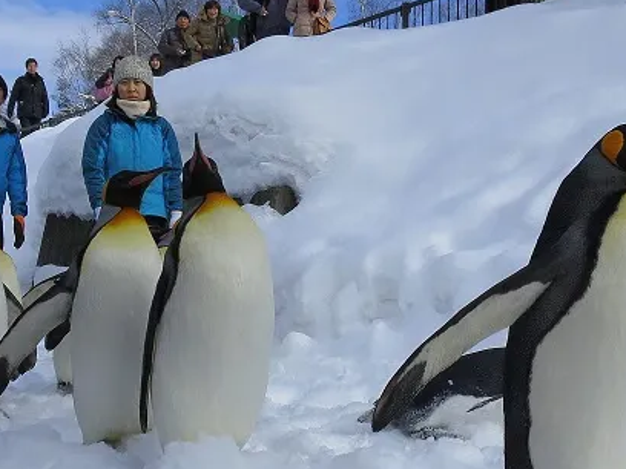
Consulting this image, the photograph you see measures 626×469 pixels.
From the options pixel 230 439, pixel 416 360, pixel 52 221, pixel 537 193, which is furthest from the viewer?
pixel 52 221

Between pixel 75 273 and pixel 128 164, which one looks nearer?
pixel 75 273

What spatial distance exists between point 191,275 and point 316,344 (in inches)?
74.5

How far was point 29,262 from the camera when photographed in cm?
809

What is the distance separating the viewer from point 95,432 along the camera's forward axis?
8.73 ft

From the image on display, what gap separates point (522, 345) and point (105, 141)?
236 centimetres

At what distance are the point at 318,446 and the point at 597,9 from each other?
14.2 ft

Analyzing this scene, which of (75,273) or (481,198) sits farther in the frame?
(481,198)

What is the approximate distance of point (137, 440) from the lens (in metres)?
2.62

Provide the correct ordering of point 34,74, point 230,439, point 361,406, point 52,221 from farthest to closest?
point 34,74 > point 52,221 > point 361,406 > point 230,439

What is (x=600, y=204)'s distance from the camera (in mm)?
1782

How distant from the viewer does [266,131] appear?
5.74m

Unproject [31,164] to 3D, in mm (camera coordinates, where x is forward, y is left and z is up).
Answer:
(12458, 3915, 979)

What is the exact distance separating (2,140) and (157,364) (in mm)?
2605

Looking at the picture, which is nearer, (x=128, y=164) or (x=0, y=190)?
(x=128, y=164)

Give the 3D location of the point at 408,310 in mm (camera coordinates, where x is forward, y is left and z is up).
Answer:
(3958, -420, -327)

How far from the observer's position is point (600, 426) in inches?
69.2

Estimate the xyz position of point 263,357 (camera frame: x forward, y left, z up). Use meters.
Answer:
(2.44, 0.13, -0.33)

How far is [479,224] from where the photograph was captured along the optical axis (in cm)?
417

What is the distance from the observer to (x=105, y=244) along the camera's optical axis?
8.45 ft

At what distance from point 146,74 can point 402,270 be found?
1433 mm

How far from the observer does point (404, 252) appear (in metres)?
4.18

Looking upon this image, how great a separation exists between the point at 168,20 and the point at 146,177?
27424mm
